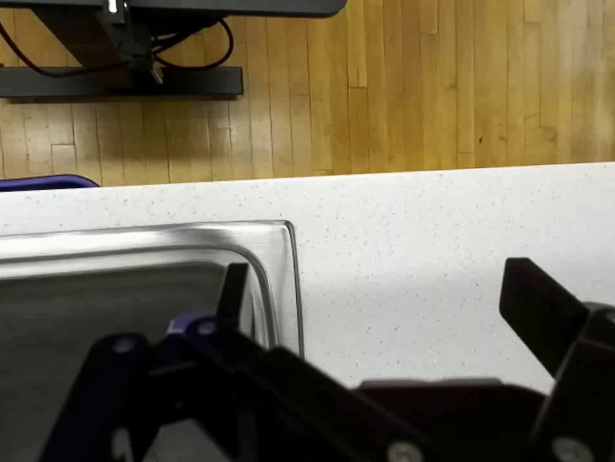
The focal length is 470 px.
What's the camera depth reading for the steel sink seen at (277, 247)?
0.481 m.
Do you think the point at (39, 120) or the point at (257, 242) is closer to the camera?
The point at (257, 242).
Quick one: the point at (270, 224) nearer the lens than the point at (109, 78)?
Yes.
please estimate depth for the point at (344, 299)
0.517 m.
distance from the point at (39, 120) to the steel sink seen at (277, 247)?
1.041 m.
Given the point at (572, 389) and the point at (0, 125), return the one farther from the camera.
The point at (0, 125).
Now find how far the point at (109, 78) is from the point at (344, 299).
0.867 m.
